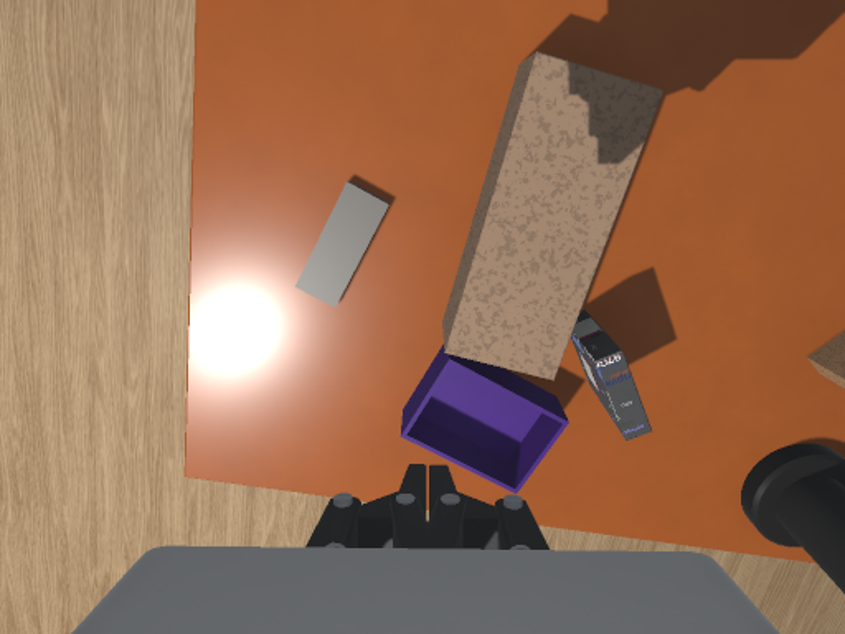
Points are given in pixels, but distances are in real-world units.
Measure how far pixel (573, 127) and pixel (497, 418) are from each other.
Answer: roughly 22.9 centimetres
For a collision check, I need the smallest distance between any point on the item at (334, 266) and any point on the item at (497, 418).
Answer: roughly 8.6 centimetres
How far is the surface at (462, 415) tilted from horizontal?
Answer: roughly 0 deg
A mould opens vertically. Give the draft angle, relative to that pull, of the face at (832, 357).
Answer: roughly 0 deg
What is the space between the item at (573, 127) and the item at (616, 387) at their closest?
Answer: roughly 1.2 centimetres
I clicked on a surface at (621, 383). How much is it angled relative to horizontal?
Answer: roughly 0 deg
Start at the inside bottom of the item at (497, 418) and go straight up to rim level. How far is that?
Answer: roughly 3.9 centimetres
